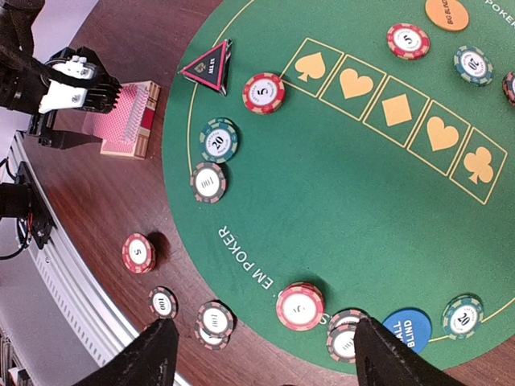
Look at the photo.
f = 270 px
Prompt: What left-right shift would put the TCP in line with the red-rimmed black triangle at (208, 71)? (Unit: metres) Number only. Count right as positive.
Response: -0.058

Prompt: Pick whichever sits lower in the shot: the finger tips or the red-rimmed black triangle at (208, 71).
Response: the finger tips

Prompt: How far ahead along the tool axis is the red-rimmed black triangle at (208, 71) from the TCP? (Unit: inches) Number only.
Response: 9.0

